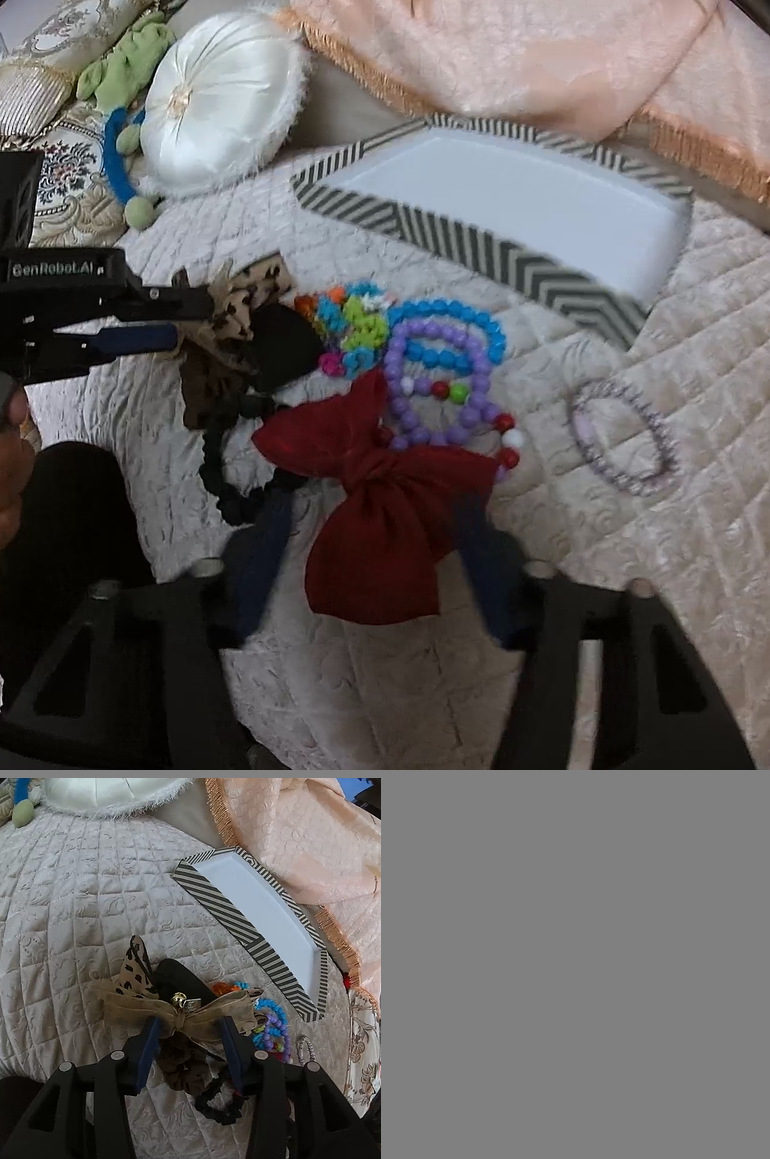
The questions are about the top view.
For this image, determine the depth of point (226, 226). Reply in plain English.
Measured from the camera, point (226, 226) is 0.37 metres away.
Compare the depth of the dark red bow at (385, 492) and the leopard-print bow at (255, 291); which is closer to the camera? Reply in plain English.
For the dark red bow at (385, 492) versus the leopard-print bow at (255, 291), closer to the camera is the dark red bow.
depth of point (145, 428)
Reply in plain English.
From the lens, point (145, 428) is about 0.21 metres away.
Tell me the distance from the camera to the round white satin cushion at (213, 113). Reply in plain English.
Seen from the camera, the round white satin cushion at (213, 113) lies at a depth of 0.38 metres.
